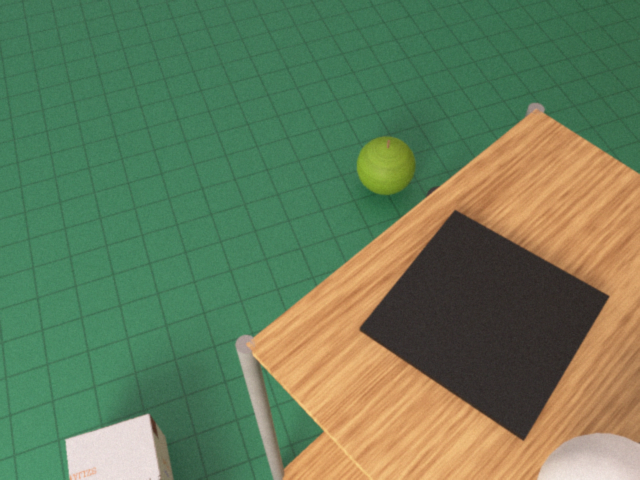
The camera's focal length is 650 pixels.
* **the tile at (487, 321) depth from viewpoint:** 13.5 inches.
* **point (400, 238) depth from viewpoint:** 14.8 inches.
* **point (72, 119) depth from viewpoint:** 31.6 inches.
